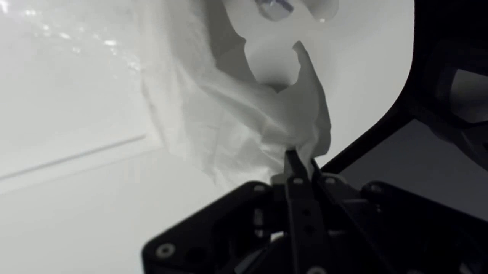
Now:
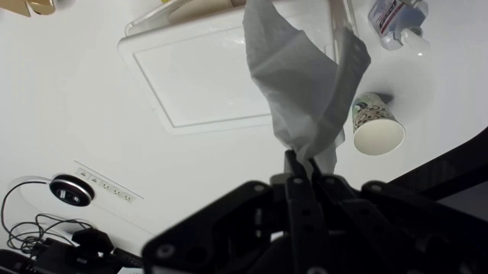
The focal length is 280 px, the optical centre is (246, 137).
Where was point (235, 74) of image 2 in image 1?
[9, 84]
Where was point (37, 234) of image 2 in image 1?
out of view
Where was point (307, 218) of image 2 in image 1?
on the gripper
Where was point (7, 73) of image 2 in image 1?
out of view
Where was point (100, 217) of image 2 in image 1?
out of view
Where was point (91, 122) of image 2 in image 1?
out of view
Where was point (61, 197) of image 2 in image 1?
out of view
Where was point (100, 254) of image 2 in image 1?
out of view
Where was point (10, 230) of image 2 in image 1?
out of view
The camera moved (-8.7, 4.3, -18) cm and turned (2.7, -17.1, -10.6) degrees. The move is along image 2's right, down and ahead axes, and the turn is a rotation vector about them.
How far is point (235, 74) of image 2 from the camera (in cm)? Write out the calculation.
Same point in image 1: (9, 84)
Lens distortion: small
With the camera's turn undone = (9, 84) rotated by (-2.7, 17.1, 10.6) degrees = (137, 77)
Disparity in x = 137 - 235 = -98 px
Pixels from centre = 137 - 246 = -109 px
Depth = (focal length · move right - pixels from centre · move ahead) / disparity = (280 · (-8.7) - (-109) · (-18)) / (-98) = (-2436 - 1962) / (-98) = -4398 / (-98) = 44.9 cm
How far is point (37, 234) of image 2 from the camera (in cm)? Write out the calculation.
Same point in image 1: out of view, so can't triangulate
Depth by eye ≈ 115.6 cm
